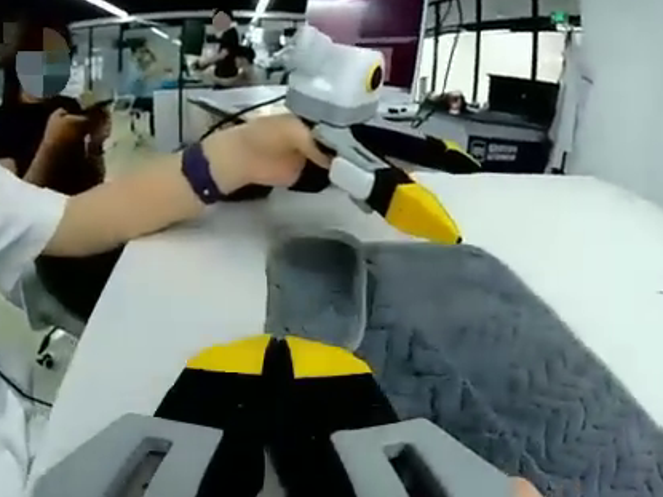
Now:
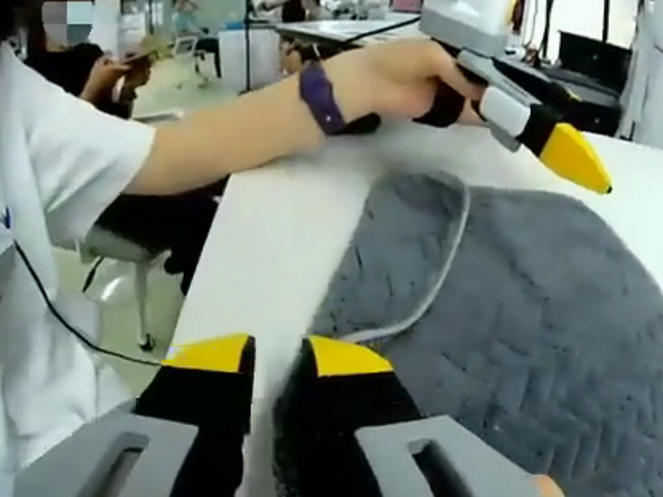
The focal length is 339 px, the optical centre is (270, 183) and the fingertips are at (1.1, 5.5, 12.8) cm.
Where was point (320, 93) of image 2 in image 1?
[198, 169]
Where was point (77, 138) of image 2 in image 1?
[0, 202]
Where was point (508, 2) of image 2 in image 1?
[366, 72]
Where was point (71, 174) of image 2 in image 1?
out of view
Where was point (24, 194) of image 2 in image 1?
out of view
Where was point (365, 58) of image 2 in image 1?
[238, 134]
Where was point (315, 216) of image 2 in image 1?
[209, 279]
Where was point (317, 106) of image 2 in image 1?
[196, 181]
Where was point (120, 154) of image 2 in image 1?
[37, 218]
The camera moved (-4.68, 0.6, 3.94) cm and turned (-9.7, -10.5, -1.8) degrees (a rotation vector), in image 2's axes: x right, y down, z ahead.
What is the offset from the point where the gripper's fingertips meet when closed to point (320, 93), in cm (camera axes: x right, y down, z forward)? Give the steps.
Match in image 1: (198, 169)
Lens distortion: small
Corrected for the turn = (198, 169) rotated by (9.7, 10.5, 1.8) degrees = (262, 110)
Shift in x = 262 - 320 = -58 px
Pixels from centre = 262 - 270 = -8 px
Depth = (focal length × move right - pixels from centre × move ahead) / shift = (339 × (-4.68) - (-8) × 3.94) / (-58) = (-1586.52 - (-31.52)) / (-58) = -1555 / (-58) = 26.8 cm
Right of the camera ≈ 4.1 cm
Down from the camera ≈ -7.4 cm
From the fingertips = (right, down, depth) - fingertips = (4.1, -7.4, 26.8) - (1.1, 5.5, 12.8) = (3.0, -12.9, 14.0) cm
Between the fingers? no
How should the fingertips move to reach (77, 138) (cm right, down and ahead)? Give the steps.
Match in image 1: (0, 202)
Lens distortion: too large to triangulate
Estimated depth ≈ 28.0 cm
Right of the camera ≈ -18.2 cm
Down from the camera ≈ -4.3 cm
From the fingertips = (right, down, depth) - fingertips = (-18.2, -4.3, 28.0) - (1.1, 5.5, 12.8) = (-19.3, -9.8, 15.2) cm
Between the fingers? no
